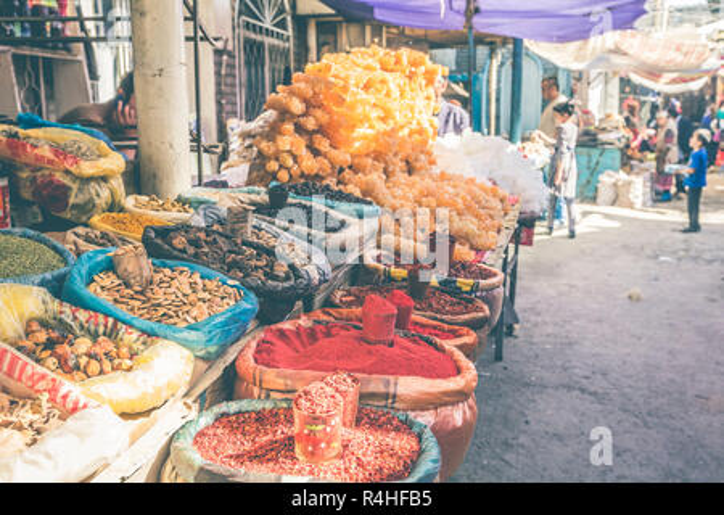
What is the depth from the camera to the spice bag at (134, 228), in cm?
277.9
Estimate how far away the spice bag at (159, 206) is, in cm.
303.9
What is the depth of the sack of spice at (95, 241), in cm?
259.6
